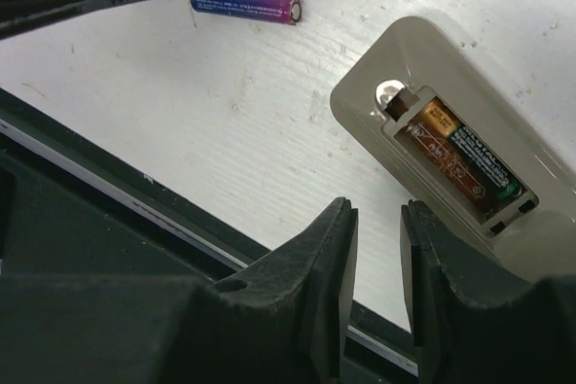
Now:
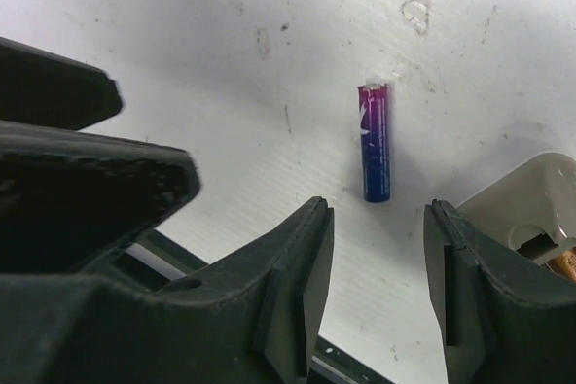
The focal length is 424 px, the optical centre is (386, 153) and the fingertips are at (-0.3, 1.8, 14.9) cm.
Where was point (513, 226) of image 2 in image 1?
[377, 83]
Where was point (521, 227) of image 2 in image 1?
[384, 84]
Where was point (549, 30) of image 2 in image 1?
out of view
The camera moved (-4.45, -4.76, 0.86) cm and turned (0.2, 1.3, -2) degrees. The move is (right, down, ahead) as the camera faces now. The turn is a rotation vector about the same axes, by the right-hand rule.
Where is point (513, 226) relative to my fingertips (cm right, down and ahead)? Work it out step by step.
In image 1: (377, 83)
Lens distortion: small
Corrected for the turn = (377, 83) rotated by (-0.2, -1.3, 2) degrees = (370, 84)
Parallax in x = 370 - 513 = -143 px
Pixels from centre = 370 - 386 = -16 px
Depth = (focal length × move right - pixels from centre × move ahead) / parallax = (424 × (-4.45) - (-16) × 0.86) / (-143) = (-1886.8 - (-13.76)) / (-143) = -1873.04 / (-143) = 13.1 cm
Right of the camera = (x - centre x) × depth / focal length = (513 - 386) × 13.1 / 424 = 3.9 cm
Down from the camera = (y - centre y) × depth / focal length = (226 - 153) × 13.1 / 424 = 2.3 cm
Offset = (right, down, depth) - fingertips = (3.9, 2.3, 13.1) - (-0.3, 1.8, 14.9) = (4.2, 0.5, -1.8) cm
Between the fingers? maybe
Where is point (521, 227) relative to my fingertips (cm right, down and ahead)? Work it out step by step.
In image 1: (384, 84)
Lens distortion: small
Corrected for the turn = (384, 84) rotated by (-0.2, -1.3, 2) degrees = (377, 85)
Parallax in x = 377 - 521 = -144 px
Pixels from centre = 377 - 386 = -9 px
Depth = (focal length × move right - pixels from centre × move ahead) / parallax = (424 × (-4.45) - (-9) × 0.86) / (-144) = (-1886.8 - (-7.74)) / (-144) = -1879.06 / (-144) = 13.0 cm
Right of the camera = (x - centre x) × depth / focal length = (521 - 386) × 13.0 / 424 = 4.1 cm
Down from the camera = (y - centre y) × depth / focal length = (227 - 153) × 13.0 / 424 = 2.3 cm
Offset = (right, down, depth) - fingertips = (4.1, 2.3, 13.0) - (-0.3, 1.8, 14.9) = (4.4, 0.5, -1.9) cm
Between the fingers? maybe
